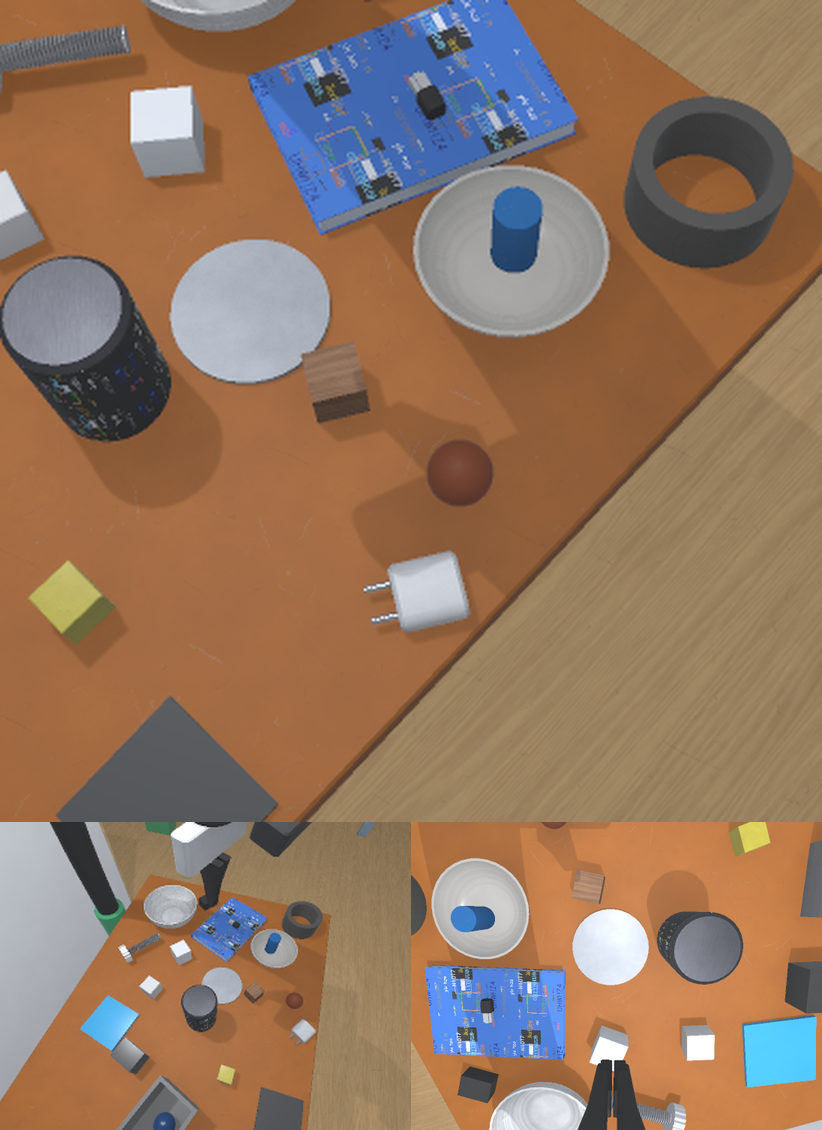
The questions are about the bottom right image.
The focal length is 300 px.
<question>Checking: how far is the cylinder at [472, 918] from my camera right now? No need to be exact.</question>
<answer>346mm</answer>
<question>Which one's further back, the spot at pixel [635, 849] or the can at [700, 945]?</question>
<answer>the spot at pixel [635, 849]</answer>
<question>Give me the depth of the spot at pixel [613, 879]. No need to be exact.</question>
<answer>393mm</answer>
